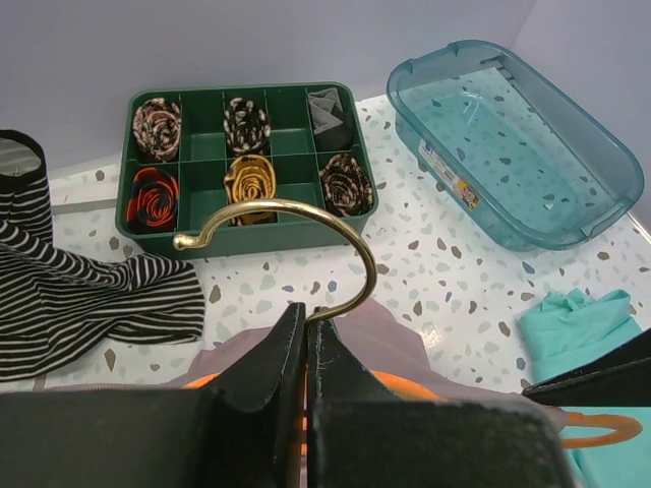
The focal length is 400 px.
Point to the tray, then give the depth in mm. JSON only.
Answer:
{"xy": [245, 241], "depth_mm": 489}

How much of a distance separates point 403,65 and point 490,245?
1.002 ft

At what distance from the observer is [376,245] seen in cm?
55.1

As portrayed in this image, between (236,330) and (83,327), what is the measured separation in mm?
164

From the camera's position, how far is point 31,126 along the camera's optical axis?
0.506 m

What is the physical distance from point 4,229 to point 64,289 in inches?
8.23

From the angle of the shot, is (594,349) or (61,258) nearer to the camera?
(61,258)

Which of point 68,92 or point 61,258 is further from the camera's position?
point 68,92

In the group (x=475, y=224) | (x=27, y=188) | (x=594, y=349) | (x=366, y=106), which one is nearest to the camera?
(x=27, y=188)

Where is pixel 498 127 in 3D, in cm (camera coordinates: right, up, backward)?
(28.8, 20.6, -68.0)

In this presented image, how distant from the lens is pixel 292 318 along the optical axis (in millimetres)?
122

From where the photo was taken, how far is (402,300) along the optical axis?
1.691 ft

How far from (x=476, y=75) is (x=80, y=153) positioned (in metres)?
0.683

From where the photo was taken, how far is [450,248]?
558 millimetres

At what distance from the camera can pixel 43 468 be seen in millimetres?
29

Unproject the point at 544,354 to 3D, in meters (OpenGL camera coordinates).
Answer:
(0.256, -0.129, -0.474)

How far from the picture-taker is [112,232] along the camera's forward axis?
1.727ft

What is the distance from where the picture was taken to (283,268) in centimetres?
52.3
